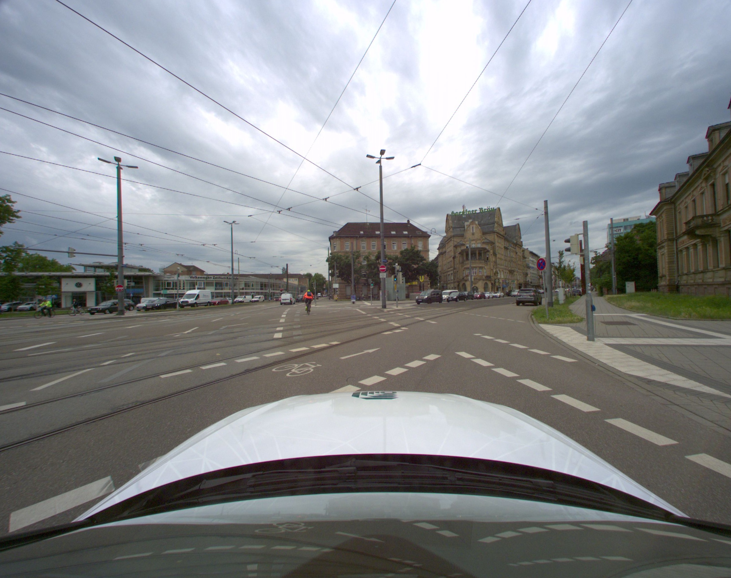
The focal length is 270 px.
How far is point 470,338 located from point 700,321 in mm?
8781

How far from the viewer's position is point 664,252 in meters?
32.6

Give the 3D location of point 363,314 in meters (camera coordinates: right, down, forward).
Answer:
(-0.50, 1.82, 18.32)

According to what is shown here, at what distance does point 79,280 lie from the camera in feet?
192

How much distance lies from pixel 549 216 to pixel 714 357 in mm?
15585

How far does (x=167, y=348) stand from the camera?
7724mm

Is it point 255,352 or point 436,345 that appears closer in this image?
point 255,352

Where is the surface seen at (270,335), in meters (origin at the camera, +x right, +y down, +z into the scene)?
(-3.44, 1.64, 9.40)

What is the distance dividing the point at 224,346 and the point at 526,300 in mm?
26015

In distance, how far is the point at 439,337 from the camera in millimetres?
8706

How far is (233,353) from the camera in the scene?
6.77m

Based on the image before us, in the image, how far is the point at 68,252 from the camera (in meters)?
24.2

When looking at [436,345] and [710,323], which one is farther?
[710,323]

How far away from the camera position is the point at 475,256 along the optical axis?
75.1 metres

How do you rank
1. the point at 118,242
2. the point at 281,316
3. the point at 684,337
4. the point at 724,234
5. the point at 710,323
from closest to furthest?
1. the point at 684,337
2. the point at 710,323
3. the point at 281,316
4. the point at 724,234
5. the point at 118,242

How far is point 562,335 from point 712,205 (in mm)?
26435

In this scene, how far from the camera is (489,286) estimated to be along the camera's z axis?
239 feet

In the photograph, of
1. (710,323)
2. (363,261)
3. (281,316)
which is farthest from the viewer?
(363,261)

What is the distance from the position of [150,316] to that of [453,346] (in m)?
26.2

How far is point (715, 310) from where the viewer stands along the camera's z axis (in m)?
10.9

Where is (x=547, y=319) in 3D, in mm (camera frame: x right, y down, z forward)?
(7898, 1415, 12188)

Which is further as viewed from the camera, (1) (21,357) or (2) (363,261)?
(2) (363,261)

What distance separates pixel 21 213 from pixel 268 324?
2298 inches
